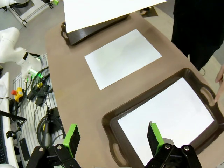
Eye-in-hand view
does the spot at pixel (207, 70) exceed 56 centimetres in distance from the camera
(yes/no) Yes
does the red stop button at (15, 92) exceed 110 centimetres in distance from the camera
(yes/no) No
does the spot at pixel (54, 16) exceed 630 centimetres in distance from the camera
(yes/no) No
